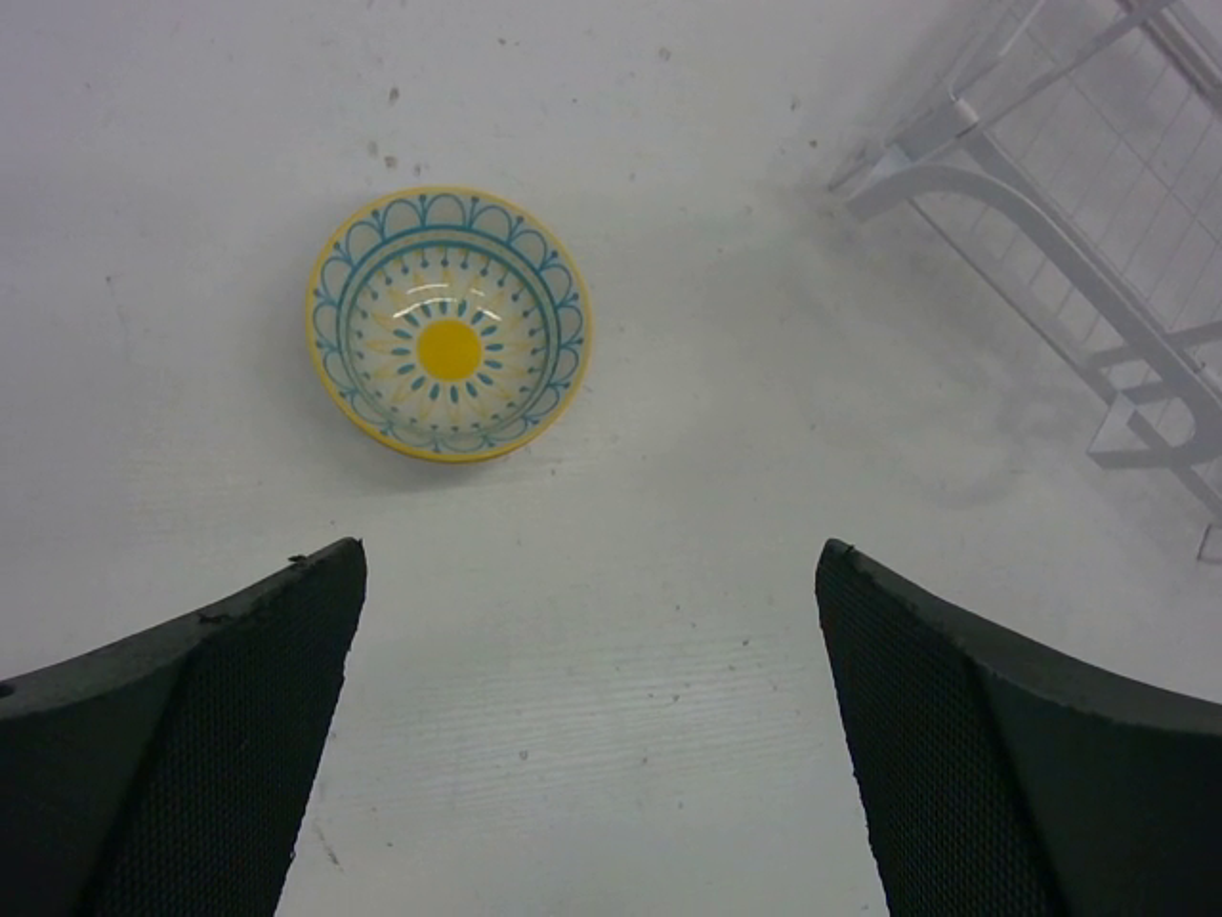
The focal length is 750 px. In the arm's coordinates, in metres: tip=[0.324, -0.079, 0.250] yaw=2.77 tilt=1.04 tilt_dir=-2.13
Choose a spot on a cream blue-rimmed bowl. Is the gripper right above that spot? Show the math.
Cream blue-rimmed bowl: at (447, 306)
Going straight down, the gripper lands at: (453, 589)
Offset right in the picture ≈ -0.010 m
Offset up in the picture ≈ 0.137 m
Picture right, in the arm's axes = (cos(yaw), sin(yaw)) = (cos(2.77), sin(2.77)) = (-0.932, 0.363)
Picture up, in the arm's axes = (-sin(yaw), cos(yaw)) = (-0.363, -0.932)
Move = offset right * picture right + offset up * picture up = -0.010 * (-0.932, 0.363) + 0.137 * (-0.363, -0.932) = (-0.040, -0.131) m
Goal = tip + move = (0.324, -0.079) + (-0.040, -0.131) = (0.284, -0.210) m
Length of the move = sqrt((-0.040)^2 + (-0.131)^2) = 0.137 m
Lined up (within 0.02 m)? 0.137 >= 0.02, so no
